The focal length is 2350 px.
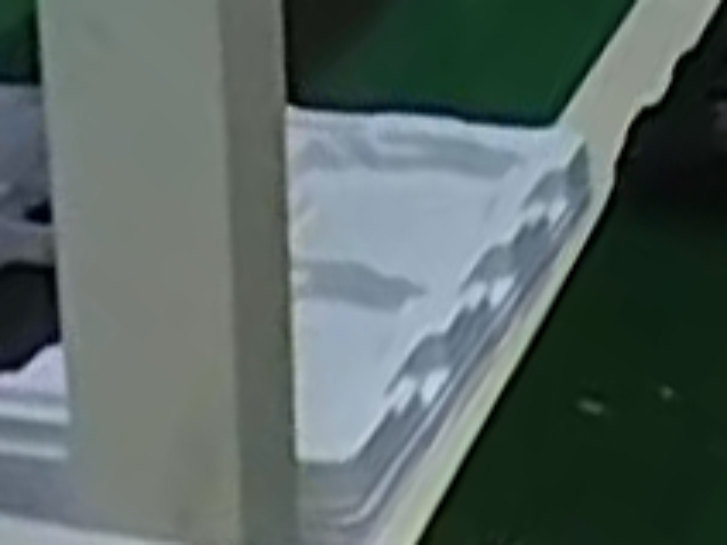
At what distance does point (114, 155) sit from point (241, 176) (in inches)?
1.06

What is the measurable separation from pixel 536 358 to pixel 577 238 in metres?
0.086

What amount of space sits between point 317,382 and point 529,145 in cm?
16.1

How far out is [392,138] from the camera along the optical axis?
890 millimetres

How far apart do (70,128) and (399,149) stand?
39.2 cm

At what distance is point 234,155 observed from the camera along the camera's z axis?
1.631ft

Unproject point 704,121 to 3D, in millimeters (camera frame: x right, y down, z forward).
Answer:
(135, -60, 924)

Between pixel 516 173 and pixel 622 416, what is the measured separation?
0.481 ft

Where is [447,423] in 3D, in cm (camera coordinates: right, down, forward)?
(2.6, 4.6, 71.9)

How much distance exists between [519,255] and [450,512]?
4.82 inches

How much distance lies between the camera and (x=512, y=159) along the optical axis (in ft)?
2.825

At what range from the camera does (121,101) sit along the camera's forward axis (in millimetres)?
496

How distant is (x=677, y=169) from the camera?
89.6 cm

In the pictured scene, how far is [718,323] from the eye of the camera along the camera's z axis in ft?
2.550

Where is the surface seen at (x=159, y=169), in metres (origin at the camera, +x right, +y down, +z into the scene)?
(-0.042, -0.022, 0.499)

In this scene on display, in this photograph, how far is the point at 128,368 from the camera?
524mm

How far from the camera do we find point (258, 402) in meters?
0.526

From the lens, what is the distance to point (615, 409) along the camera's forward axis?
2.435 ft
